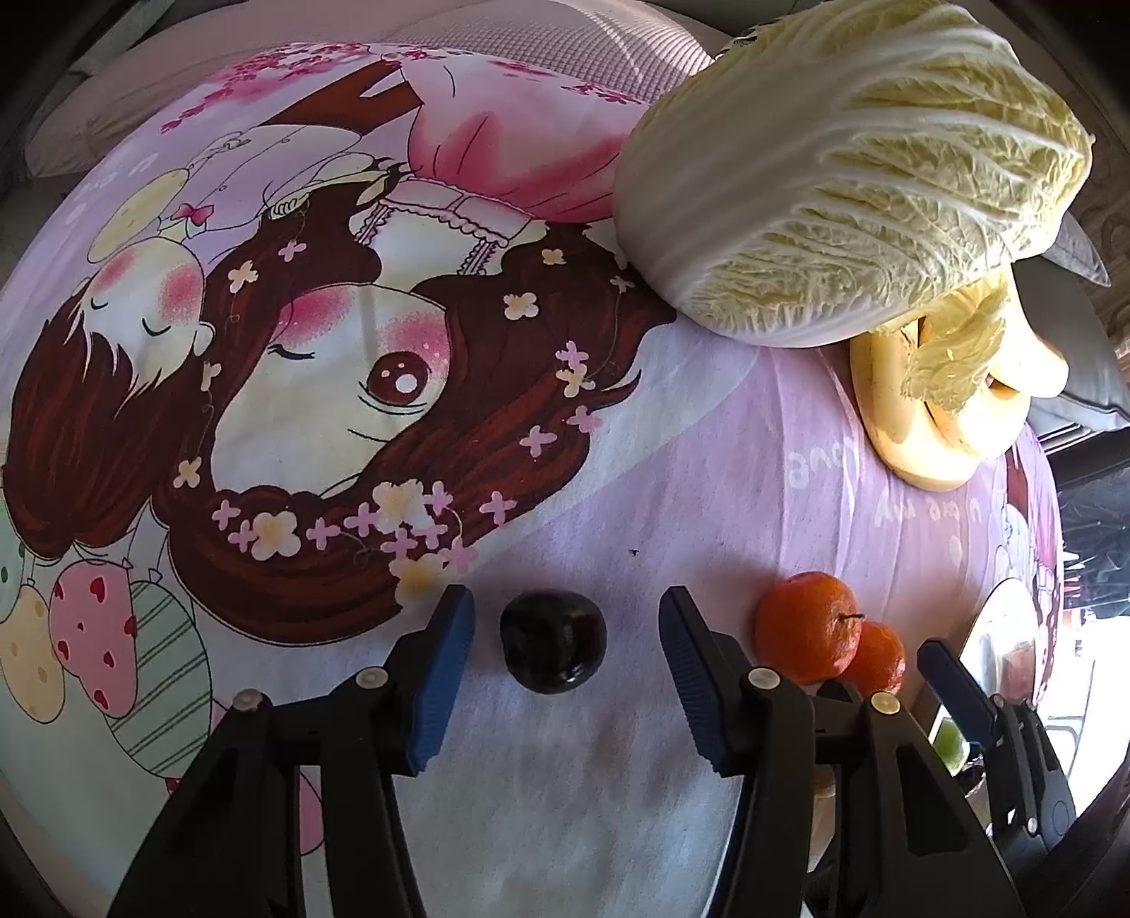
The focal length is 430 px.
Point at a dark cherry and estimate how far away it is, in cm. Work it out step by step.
Location: (555, 635)
Edge pixels: (502, 642), (606, 642)
Apparent span = 606 − 502 = 104 px
Actual span ≈ 2.8 cm
Depth = focal length × actual span ÷ apparent span = 430 × 2.8 ÷ 104 = 11.6 cm
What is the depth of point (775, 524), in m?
0.147
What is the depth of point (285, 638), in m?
0.103
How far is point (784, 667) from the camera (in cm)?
11.8
